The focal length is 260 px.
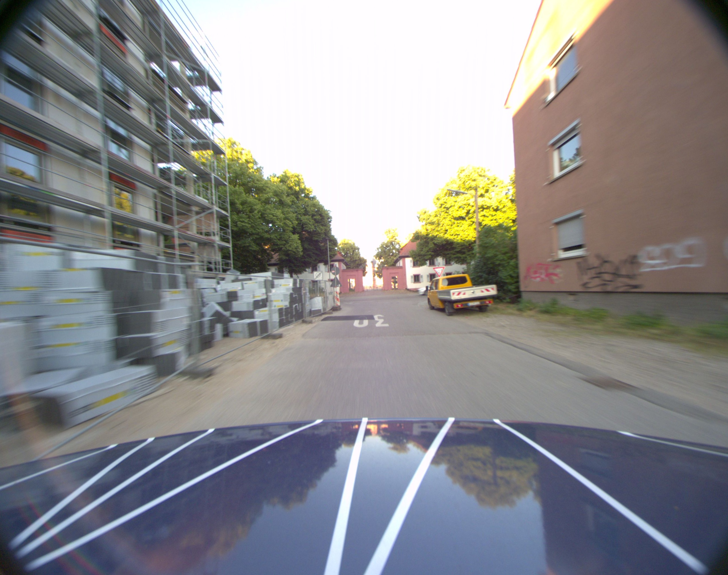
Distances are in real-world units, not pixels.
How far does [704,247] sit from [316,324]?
11229mm

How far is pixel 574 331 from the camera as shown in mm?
7391

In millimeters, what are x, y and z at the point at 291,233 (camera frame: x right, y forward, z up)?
(-8314, 28733, 6379)

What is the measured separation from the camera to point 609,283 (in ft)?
23.1

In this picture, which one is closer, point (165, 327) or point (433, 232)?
point (165, 327)

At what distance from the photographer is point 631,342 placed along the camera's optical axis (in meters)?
5.87

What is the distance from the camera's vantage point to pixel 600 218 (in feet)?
23.7

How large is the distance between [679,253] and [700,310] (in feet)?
3.96

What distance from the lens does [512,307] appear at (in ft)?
39.2

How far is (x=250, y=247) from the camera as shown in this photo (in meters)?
25.4

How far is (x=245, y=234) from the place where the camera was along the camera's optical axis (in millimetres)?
24293

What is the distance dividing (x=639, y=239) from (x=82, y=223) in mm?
16956

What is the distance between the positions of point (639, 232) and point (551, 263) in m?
3.03

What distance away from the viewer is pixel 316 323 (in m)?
12.0

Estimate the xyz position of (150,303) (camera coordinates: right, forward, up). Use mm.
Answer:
(-4093, 4879, -253)

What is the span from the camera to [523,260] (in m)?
10.9

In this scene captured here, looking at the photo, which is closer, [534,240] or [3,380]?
[3,380]

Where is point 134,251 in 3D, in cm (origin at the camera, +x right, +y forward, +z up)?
(-995, 1102, 167)

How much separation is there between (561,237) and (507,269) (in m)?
3.09

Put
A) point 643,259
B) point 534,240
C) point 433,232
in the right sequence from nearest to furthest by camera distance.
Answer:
point 643,259 → point 534,240 → point 433,232

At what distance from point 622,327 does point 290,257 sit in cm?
3295

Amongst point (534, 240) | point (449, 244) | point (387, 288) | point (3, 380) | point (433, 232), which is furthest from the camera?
point (387, 288)

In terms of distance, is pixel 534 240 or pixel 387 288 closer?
pixel 534 240
